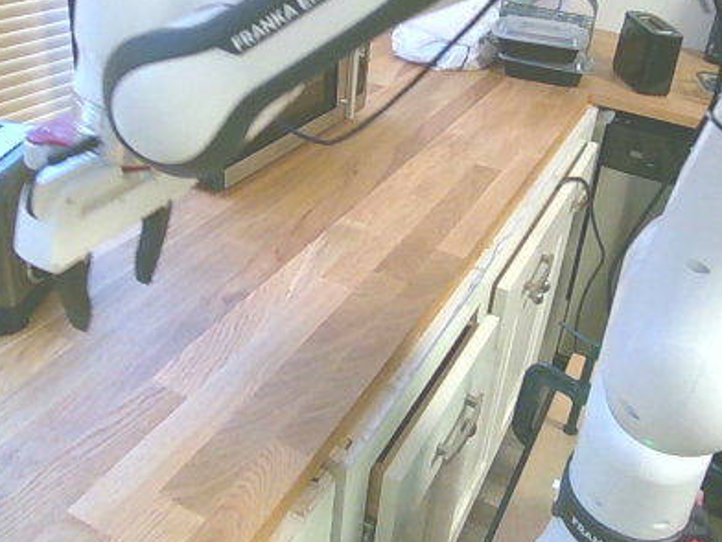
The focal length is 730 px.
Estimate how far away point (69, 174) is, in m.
0.550
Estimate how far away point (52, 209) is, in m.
0.540
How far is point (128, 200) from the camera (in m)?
0.612
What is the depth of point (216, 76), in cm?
44.2
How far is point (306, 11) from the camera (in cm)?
42.7
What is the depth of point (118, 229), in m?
0.615
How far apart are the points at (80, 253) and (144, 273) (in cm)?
15.2
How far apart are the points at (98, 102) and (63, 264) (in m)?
0.128
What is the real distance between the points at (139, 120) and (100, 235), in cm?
18.3
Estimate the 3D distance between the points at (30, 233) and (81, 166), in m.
0.062
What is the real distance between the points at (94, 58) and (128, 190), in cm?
12.3
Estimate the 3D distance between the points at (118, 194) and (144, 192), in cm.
3.3
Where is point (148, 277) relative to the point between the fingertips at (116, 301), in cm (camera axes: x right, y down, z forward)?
1.9, -1.8, 3.0
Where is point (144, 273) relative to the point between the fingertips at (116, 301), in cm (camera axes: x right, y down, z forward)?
1.6, -2.2, 3.0
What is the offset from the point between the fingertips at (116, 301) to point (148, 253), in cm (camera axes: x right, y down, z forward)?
2.3, -4.3, 1.8
